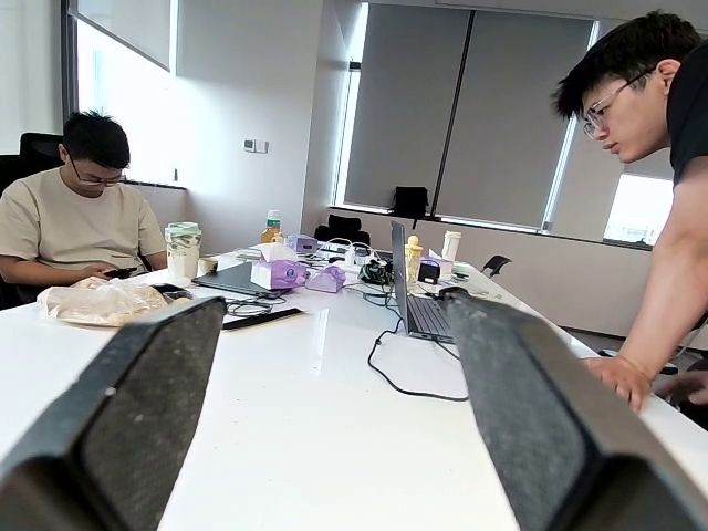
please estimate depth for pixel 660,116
642mm
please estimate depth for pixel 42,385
398mm
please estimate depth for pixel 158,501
69mm
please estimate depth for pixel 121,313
574mm
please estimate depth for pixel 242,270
1025mm
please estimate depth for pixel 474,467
363mm
